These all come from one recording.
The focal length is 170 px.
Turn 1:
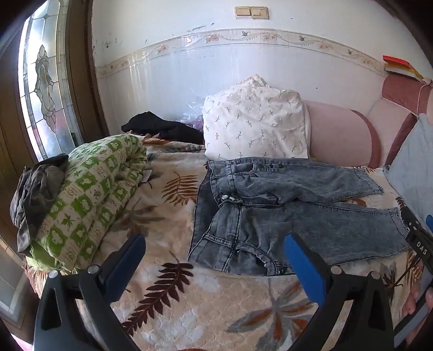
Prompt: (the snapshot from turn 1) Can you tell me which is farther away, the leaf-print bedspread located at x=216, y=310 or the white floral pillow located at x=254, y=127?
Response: the white floral pillow

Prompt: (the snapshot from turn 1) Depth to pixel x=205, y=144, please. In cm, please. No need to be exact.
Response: 65 centimetres

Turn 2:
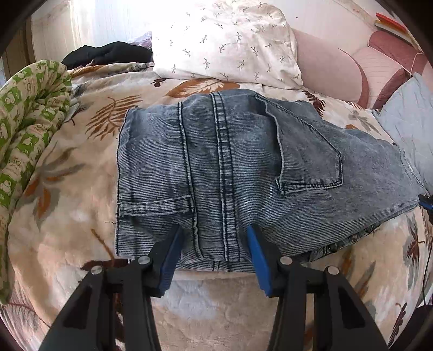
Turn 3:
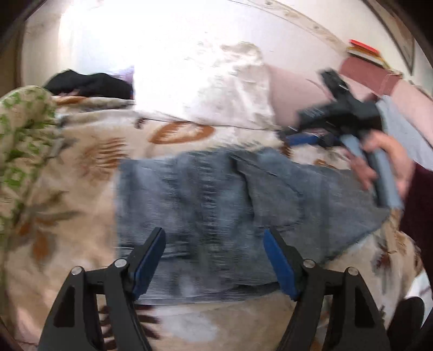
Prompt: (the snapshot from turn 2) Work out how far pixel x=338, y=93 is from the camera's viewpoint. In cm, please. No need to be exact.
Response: 39 centimetres

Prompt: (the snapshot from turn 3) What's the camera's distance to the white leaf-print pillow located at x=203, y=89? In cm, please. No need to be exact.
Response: 33 centimetres

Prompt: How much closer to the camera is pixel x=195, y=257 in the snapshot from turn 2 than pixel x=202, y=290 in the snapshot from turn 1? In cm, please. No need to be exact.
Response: 12 centimetres

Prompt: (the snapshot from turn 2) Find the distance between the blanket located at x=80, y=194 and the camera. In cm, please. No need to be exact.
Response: 13 centimetres

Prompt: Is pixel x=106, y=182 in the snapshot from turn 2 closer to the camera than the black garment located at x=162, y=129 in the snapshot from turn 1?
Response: yes

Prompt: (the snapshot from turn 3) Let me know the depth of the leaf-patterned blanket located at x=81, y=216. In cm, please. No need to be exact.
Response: 15 centimetres

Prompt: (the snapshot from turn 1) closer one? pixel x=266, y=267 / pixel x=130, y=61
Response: pixel x=266, y=267

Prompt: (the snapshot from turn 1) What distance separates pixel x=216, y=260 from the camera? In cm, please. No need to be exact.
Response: 27 centimetres

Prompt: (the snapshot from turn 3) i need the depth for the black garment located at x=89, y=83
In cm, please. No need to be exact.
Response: 30 centimetres

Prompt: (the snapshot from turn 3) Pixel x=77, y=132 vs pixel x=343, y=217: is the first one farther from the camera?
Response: yes

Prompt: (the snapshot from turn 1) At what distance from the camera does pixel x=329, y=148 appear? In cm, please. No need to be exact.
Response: 57 centimetres

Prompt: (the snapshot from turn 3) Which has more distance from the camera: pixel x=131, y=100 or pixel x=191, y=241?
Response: pixel x=131, y=100

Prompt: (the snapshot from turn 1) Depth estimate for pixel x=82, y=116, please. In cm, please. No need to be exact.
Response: 72 centimetres

